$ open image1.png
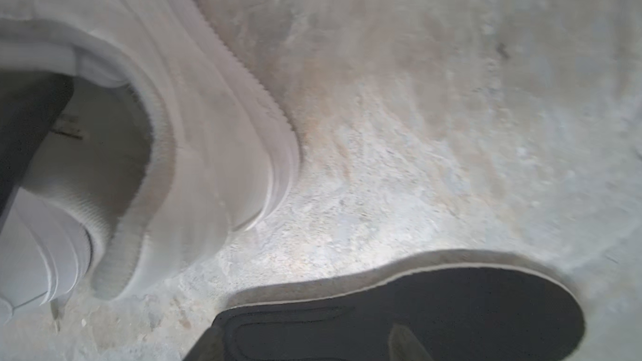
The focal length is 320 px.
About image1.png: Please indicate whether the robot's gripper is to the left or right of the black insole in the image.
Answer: left
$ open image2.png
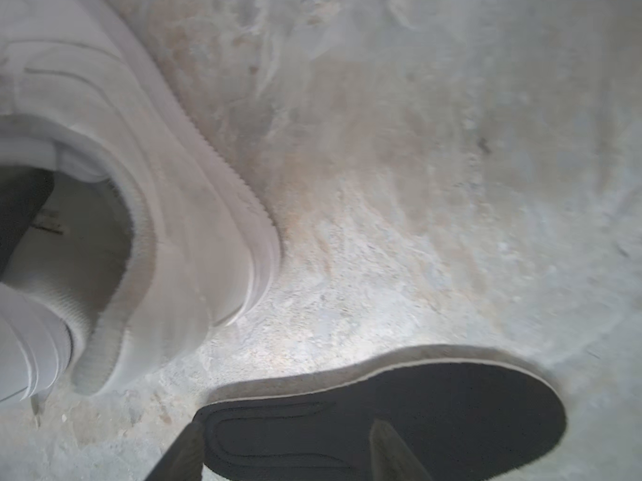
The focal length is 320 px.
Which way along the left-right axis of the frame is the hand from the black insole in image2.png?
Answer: left
